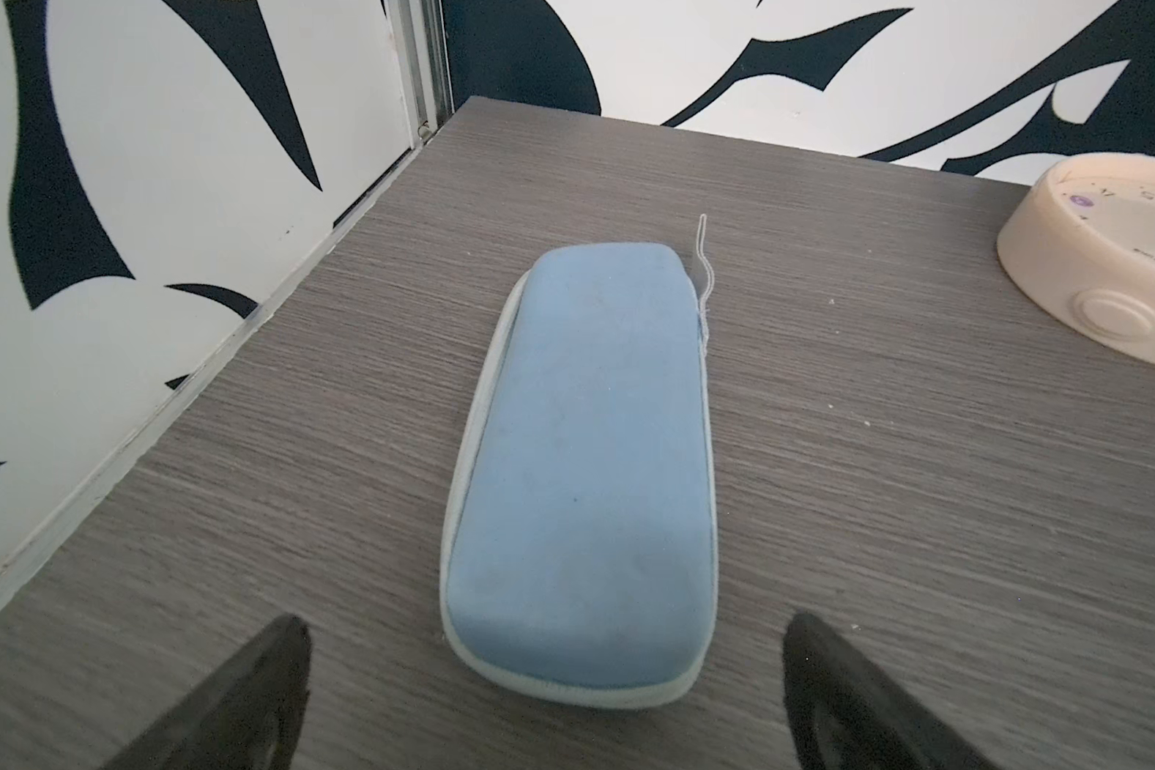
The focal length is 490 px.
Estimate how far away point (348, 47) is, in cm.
35.2
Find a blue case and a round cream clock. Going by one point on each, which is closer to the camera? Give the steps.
Blue case: at (578, 560), depth ~ 13.0 cm
Round cream clock: at (1110, 245), depth ~ 22.5 cm
Compare the depths: 13.0 < 22.5
Closer: blue case
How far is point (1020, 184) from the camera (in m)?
0.338
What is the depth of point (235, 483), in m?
0.190
